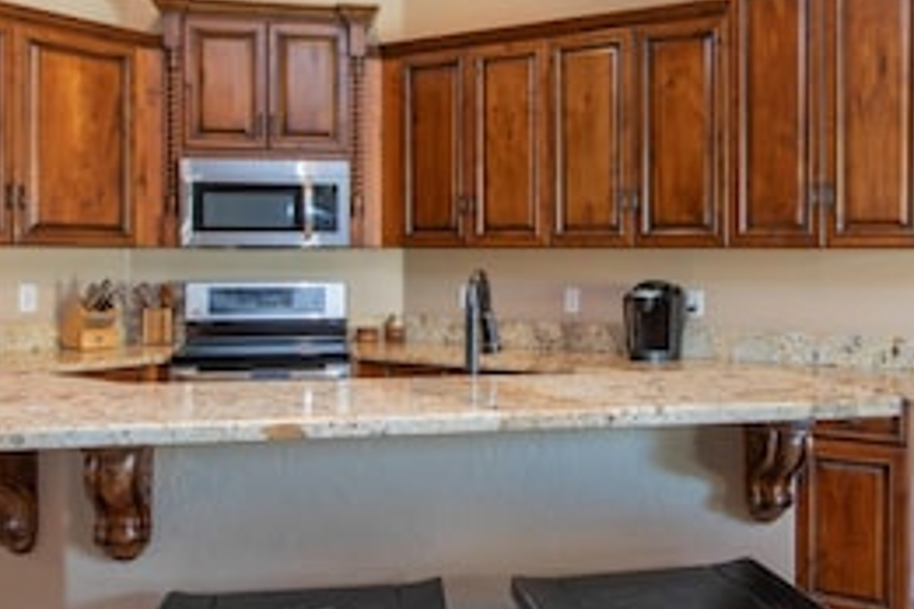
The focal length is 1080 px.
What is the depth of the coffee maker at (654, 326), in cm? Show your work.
Endpoints: (654, 280), (654, 363)
Actual size ≈ 32.8 cm
Size in pixels = 363 − 280 = 83 px
Depth = focal length × actual size / size in pixels = 1080 × 32.8 / 83 = 426.8 cm
